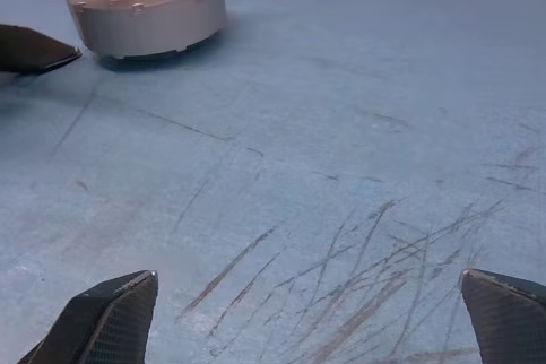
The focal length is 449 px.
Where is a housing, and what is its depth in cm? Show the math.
Pixel: (145, 9)
Endpoints: (72, 17), (224, 0)
Apparent size = √((224 - 72)² + (17 - 0)²) = 153 px
Actual size ≈ 9.1 cm
Distance = focal length · actual size / apparent size = 449 · 9.1 / 153 = 26.7 cm
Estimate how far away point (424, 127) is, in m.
0.207
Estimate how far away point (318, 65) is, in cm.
25.5
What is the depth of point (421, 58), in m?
0.254
